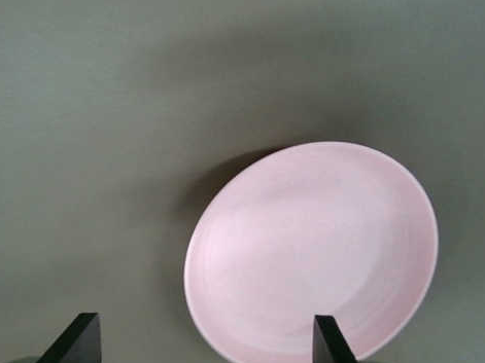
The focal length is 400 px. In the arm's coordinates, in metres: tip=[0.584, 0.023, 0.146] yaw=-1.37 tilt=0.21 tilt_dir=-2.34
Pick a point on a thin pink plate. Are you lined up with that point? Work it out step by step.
Thin pink plate: pixel (324, 228)
Where the gripper would land: (195, 236)
Offset right in the picture: about 0.104 m
Offset up in the picture: about -0.010 m
Picture right, in the arm's axes = (cos(yaw), sin(yaw)) = (cos(-1.37), sin(-1.37)) = (0.199, -0.980)
Picture up, in the arm's axes = (-sin(yaw), cos(yaw)) = (0.980, 0.199)
Move = offset right * picture right + offset up * picture up = 0.104 * (0.199, -0.980) + (-0.010) * (0.980, 0.199) = (0.011, -0.104) m
New position = tip + move = (0.584, 0.023) + (0.011, -0.104) = (0.595, -0.081) m
Distance to move = sqrt(0.011^2 + (-0.104)^2) = 0.105 m
Lined up (within 0.02 m)? 0.105 >= 0.02, so no
